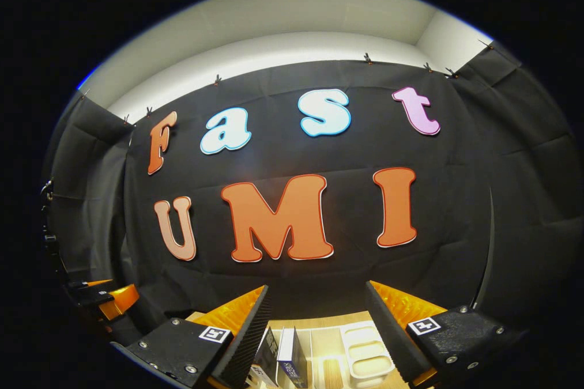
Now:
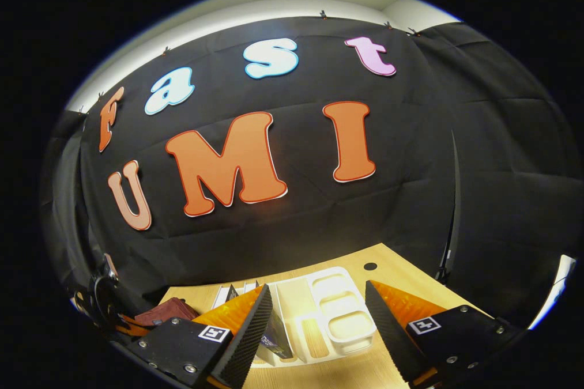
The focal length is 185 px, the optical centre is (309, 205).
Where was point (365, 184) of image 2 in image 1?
[405, 248]
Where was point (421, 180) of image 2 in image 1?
[457, 242]
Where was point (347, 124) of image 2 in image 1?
[395, 192]
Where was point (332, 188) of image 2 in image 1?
[374, 252]
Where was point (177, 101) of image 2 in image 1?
[234, 146]
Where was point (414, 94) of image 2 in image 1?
[456, 153]
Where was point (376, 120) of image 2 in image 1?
[421, 186]
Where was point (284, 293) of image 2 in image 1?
[315, 337]
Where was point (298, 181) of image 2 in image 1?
[344, 243]
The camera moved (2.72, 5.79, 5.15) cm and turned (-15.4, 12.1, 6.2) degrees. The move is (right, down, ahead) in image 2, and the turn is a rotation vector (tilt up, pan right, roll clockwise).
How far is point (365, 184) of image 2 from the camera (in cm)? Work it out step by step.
In image 1: (405, 248)
Lens distortion: too large to triangulate
Depth: about 63.1 cm
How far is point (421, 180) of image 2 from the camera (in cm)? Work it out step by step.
In image 1: (457, 242)
Lens distortion: too large to triangulate
Depth: about 69.3 cm
